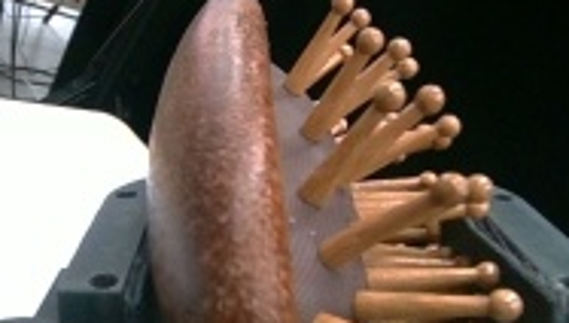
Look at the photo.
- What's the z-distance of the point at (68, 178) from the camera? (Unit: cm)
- 49.1 centimetres
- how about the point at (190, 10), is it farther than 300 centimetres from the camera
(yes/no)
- no
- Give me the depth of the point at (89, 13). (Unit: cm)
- 147.9 centimetres
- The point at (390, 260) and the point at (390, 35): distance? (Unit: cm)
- 131.8 centimetres
